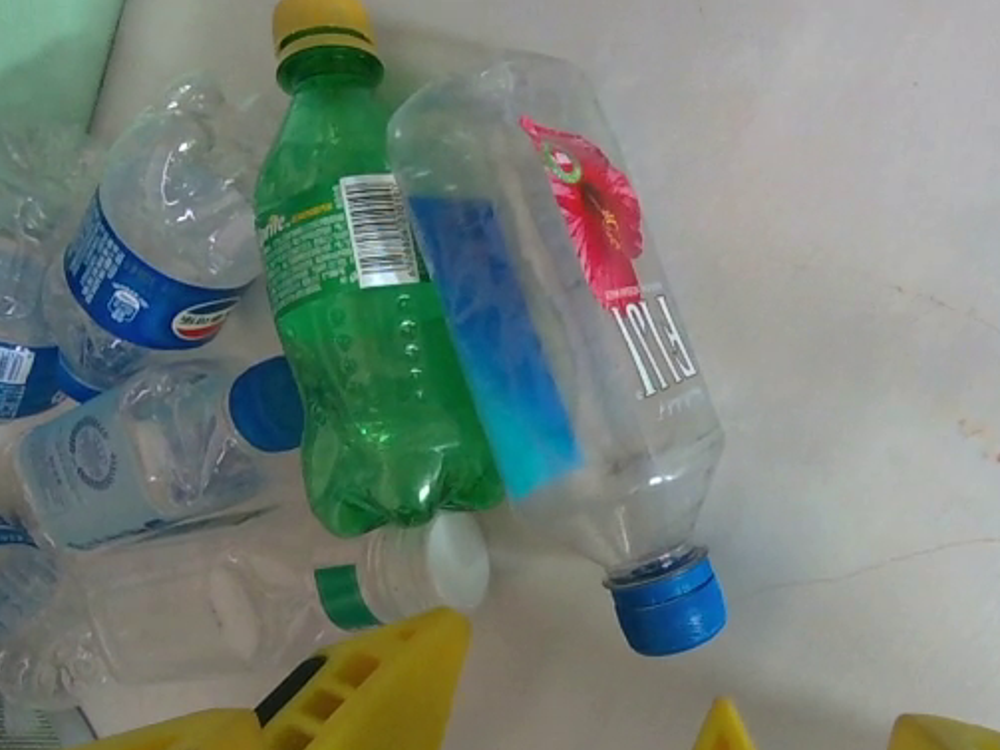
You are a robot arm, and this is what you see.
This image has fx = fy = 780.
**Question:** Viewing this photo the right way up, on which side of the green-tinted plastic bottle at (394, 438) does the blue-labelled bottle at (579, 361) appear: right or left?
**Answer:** Right.

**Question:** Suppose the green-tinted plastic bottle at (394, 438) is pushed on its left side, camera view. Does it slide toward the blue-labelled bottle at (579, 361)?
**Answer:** Yes.

